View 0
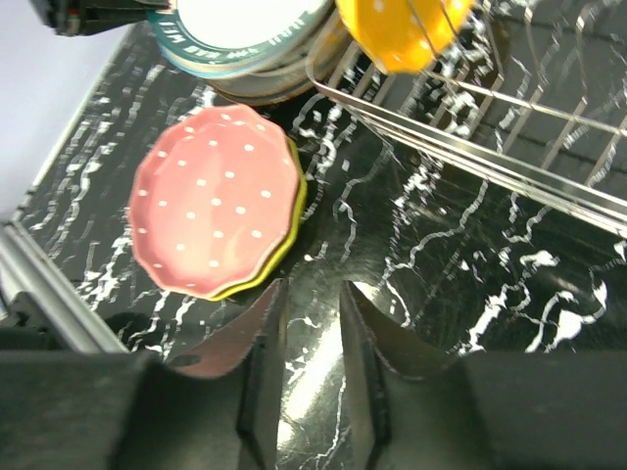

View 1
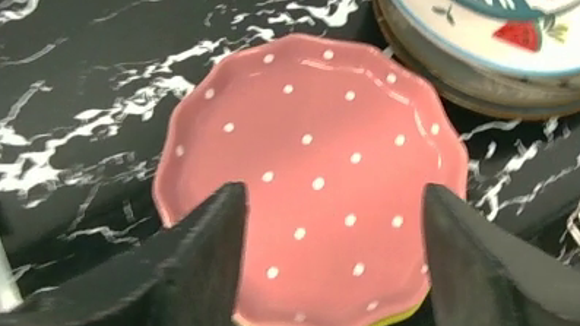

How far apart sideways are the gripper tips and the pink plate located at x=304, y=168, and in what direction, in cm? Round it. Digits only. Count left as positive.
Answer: +2
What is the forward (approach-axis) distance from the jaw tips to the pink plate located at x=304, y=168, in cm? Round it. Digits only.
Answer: 14
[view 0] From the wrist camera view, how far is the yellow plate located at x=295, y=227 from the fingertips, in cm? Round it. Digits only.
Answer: 20
